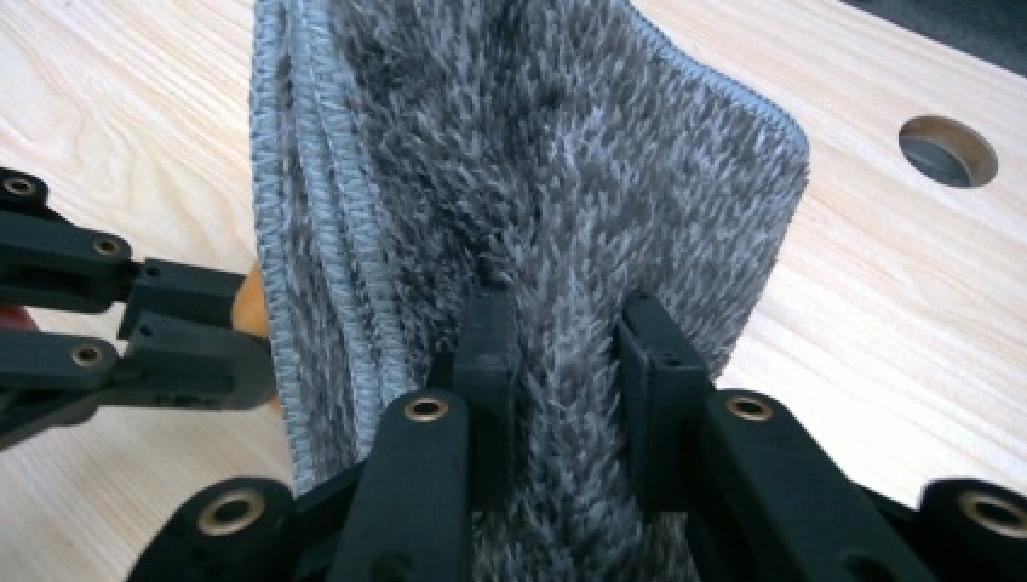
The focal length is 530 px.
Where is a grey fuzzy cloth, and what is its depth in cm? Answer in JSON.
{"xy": [500, 144], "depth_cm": 9.2}
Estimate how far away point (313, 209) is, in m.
0.092
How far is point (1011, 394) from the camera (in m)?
0.221
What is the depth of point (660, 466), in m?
0.077
